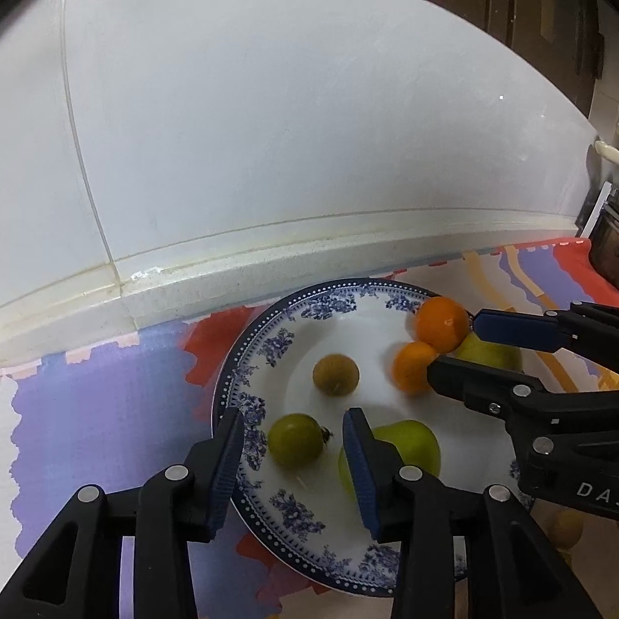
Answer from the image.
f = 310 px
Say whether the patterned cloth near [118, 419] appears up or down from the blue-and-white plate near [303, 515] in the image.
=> up
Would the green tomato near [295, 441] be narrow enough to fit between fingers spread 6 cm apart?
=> yes
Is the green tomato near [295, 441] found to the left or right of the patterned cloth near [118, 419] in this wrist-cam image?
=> right
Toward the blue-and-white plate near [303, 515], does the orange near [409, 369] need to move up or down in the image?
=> down
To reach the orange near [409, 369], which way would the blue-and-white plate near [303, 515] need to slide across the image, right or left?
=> right
